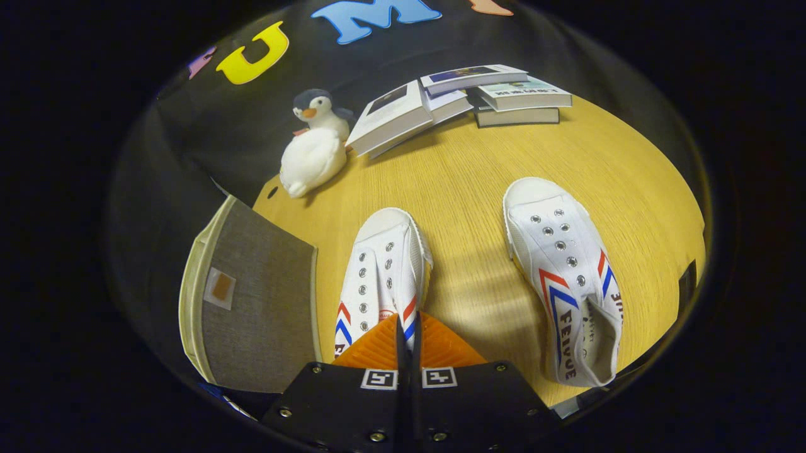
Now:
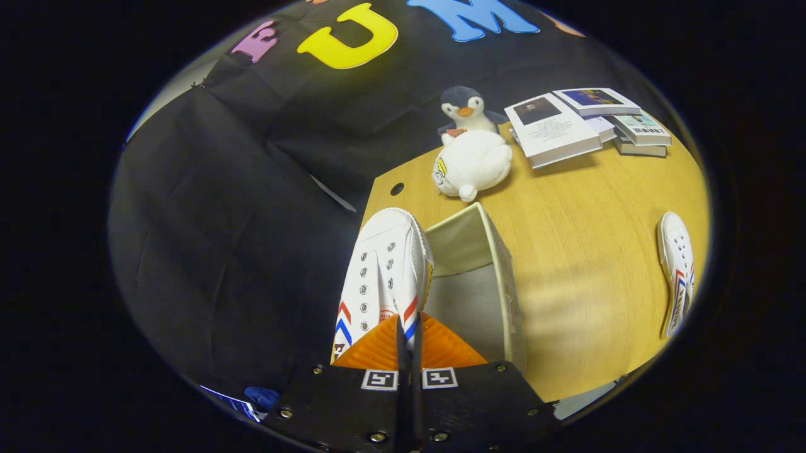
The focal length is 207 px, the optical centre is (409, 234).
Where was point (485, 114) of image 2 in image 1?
[334, 112]
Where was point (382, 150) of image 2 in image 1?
[269, 155]
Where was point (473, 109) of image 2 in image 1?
[315, 109]
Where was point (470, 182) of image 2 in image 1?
[298, 179]
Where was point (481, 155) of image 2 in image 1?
[306, 152]
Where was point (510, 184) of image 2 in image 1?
[343, 176]
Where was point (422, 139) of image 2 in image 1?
hidden
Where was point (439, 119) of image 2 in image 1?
hidden
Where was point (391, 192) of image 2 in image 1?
[268, 196]
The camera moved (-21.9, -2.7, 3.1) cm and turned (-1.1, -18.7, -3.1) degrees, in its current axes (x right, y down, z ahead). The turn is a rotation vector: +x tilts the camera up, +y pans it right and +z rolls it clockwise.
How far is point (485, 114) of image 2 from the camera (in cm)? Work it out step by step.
Same point in image 1: (334, 112)
Lens distortion: too large to triangulate
Depth by eye: about 40.4 cm
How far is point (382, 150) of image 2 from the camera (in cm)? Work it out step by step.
Same point in image 1: (269, 155)
Lens distortion: too large to triangulate
Depth by eye: about 79.7 cm
